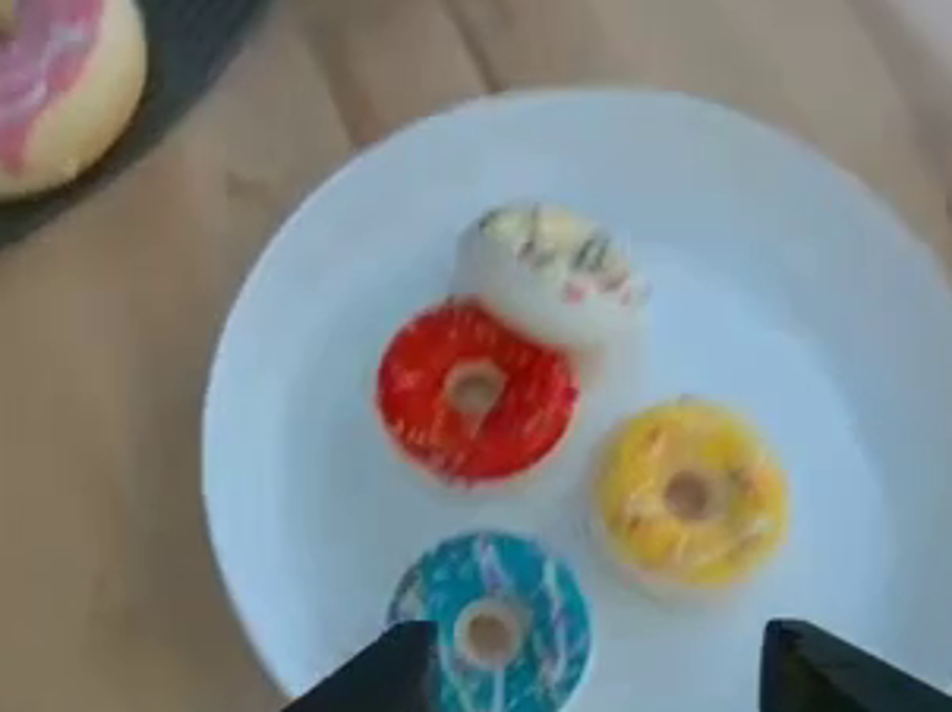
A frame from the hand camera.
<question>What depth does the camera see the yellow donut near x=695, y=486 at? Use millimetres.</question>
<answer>The depth is 252 mm.</answer>
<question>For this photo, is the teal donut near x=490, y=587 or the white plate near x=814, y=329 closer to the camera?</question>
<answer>Should be the teal donut.</answer>
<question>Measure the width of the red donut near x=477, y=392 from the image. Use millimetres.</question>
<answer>Around 47 mm across.</answer>
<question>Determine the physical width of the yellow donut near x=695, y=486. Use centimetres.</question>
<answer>Around 4.5 cm, I'd say.</answer>
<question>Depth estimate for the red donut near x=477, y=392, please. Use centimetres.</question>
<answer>It's 25.5 cm away.</answer>
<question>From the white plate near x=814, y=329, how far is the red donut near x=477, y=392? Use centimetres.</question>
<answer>Approximately 9.6 cm.</answer>
